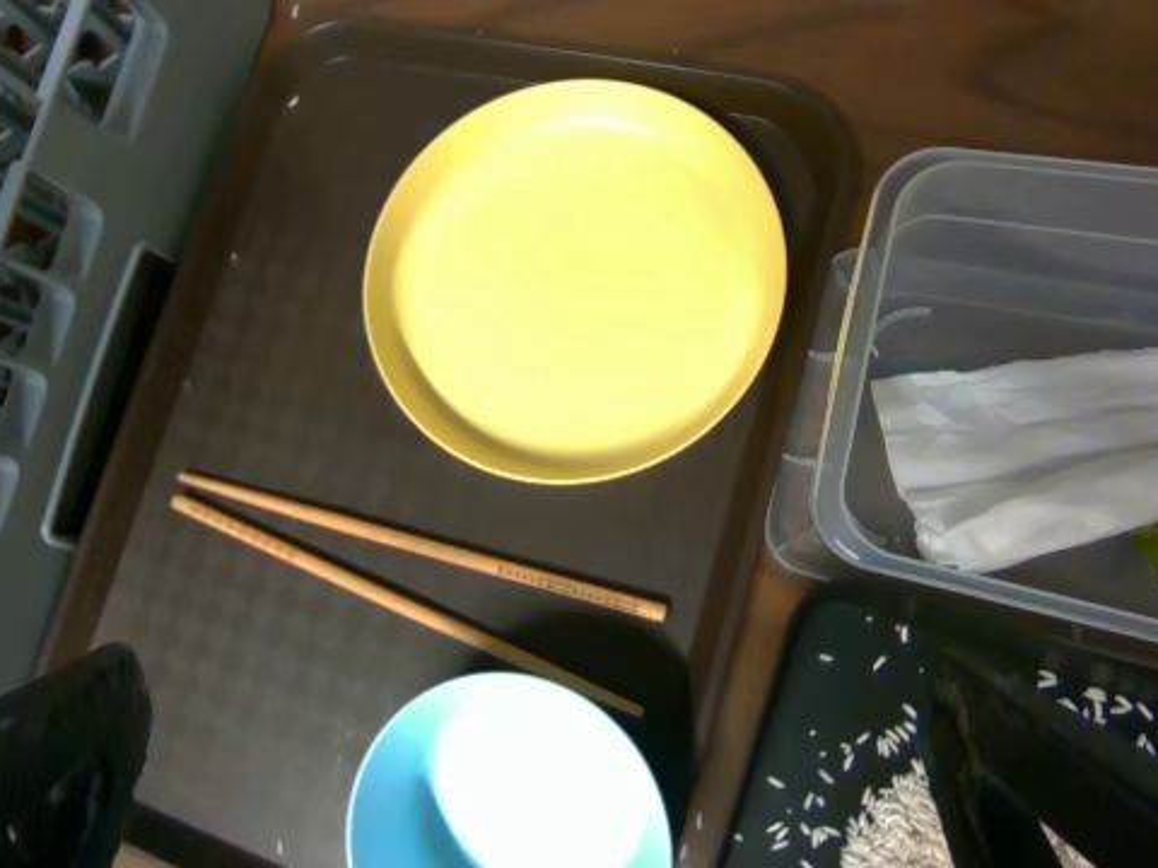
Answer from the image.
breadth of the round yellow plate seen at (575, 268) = 18.7 centimeters.
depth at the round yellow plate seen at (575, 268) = 36.1 centimeters.
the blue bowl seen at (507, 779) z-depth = 32.0 centimeters.
